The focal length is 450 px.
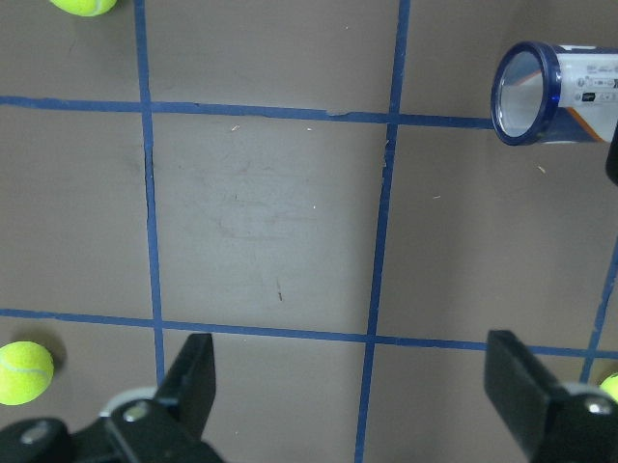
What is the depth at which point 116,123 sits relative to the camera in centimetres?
44.4

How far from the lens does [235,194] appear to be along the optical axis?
1.507 ft

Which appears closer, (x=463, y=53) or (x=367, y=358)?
(x=463, y=53)

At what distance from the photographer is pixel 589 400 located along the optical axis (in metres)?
0.101

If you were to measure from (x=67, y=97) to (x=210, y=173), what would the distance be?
0.156m

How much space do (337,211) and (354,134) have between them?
7.9 centimetres

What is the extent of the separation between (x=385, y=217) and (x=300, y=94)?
0.483ft

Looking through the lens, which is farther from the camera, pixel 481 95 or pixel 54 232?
pixel 54 232

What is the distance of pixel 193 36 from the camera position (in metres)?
0.417

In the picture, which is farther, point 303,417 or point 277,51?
point 303,417

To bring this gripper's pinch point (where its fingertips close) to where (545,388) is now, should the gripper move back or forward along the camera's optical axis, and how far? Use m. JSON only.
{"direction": "back", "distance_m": 0.051}

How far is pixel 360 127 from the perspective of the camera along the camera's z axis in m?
0.433

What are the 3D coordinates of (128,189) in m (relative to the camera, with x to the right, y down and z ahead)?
(-0.193, -0.041, 0.463)

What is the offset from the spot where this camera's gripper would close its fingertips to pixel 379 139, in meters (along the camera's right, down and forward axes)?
(0.049, -0.126, 0.277)

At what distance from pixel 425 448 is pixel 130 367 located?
361 mm

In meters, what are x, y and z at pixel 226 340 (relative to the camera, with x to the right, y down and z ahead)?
(-0.102, 0.126, 0.510)

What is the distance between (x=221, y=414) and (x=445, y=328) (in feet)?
0.926

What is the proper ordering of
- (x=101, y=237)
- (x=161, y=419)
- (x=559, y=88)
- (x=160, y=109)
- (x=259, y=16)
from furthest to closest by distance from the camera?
(x=101, y=237), (x=160, y=109), (x=259, y=16), (x=559, y=88), (x=161, y=419)

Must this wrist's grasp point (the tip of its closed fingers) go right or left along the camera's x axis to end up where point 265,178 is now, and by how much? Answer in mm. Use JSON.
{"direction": "left", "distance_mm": 63}

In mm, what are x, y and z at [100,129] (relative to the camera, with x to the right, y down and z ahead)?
(-214, -99, 447)

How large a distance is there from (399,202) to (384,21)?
0.550 feet

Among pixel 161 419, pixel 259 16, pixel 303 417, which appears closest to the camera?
pixel 161 419

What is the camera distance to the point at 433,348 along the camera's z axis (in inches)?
19.65

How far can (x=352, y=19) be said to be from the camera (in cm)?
40.6

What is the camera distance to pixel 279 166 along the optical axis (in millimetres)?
448

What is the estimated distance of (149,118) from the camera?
1.447ft

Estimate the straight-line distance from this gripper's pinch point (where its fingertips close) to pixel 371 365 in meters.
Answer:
0.372
